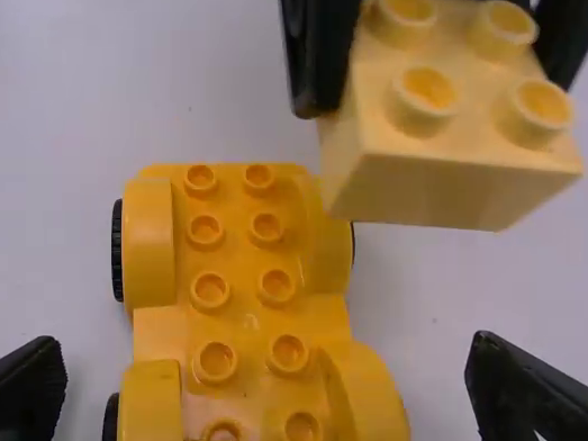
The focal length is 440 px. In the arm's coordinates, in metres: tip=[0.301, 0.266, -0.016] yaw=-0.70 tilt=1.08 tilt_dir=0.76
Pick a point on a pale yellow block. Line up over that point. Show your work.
Pale yellow block: at (451, 189)
Where the gripper would land: (264, 359)
Error right in the picture ≈ 0.018 m
Error up in the picture ≈ 0.011 m
Picture right, in the arm's axes = (cos(yaw), sin(yaw)) = (cos(-0.70), sin(-0.70)) = (0.765, -0.644)
Picture up, in the arm's axes = (-sin(yaw), cos(yaw)) = (0.644, 0.765)
Move = error right × picture right + error up × picture up = 0.018 × (0.765, -0.644) + 0.011 × (0.644, 0.765) = (0.021, -0.003) m
Goal = tip + move = (0.301, 0.266) + (0.021, -0.003) = (0.322, 0.263) m
Length of the move = √(0.021² + (-0.003)²) = 0.021 m
Lined up before moving (within 0.02 m)? 0.021 ≥ 0.02, so no
